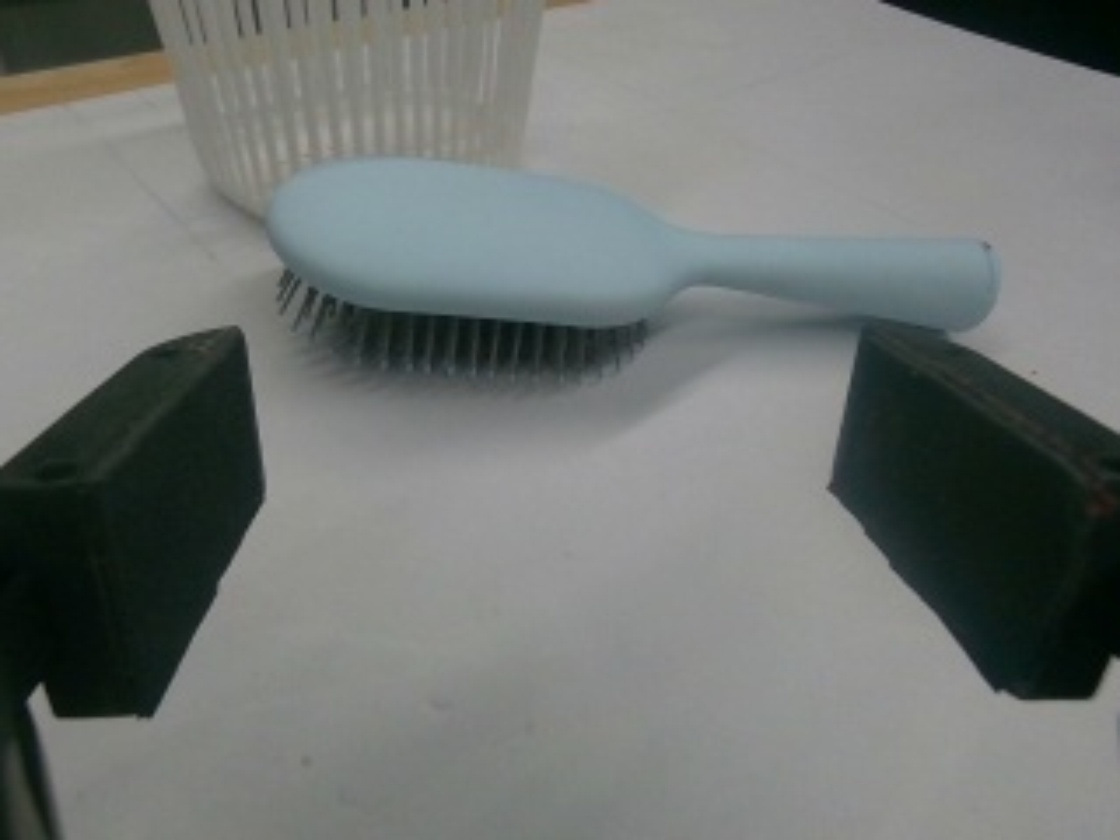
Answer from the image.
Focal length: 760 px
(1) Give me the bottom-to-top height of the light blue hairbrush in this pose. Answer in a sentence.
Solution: It stands 4.6 cm high.
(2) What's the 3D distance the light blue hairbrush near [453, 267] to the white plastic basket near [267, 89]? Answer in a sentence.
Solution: My estimate is 10.4 cm.
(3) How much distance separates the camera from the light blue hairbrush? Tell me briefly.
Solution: Looks like 19.2 cm.
